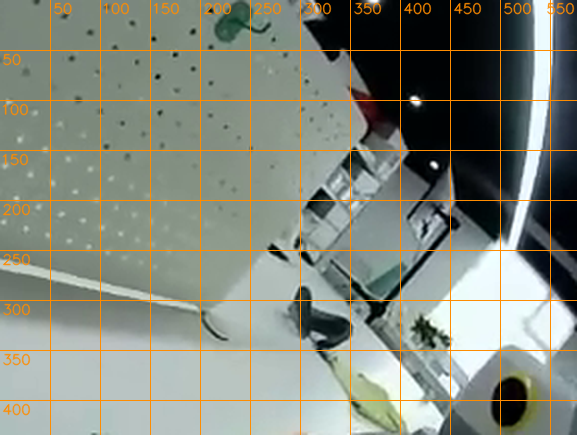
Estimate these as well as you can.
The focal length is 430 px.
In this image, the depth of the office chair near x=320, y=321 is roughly 0.98 meters.
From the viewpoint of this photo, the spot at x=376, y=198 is 5.50 meters away.
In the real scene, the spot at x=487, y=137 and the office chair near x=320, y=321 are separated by 4.13 meters, point to point.
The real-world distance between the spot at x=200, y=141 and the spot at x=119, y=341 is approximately 0.22 meters.
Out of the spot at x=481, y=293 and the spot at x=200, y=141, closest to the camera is the spot at x=200, y=141.
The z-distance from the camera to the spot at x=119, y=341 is 0.39 meters.
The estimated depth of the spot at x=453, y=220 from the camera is 2.21 meters.
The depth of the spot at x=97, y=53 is 0.30 meters.
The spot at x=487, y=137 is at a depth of 4.29 meters.
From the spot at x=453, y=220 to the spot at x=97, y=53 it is 2.19 meters.
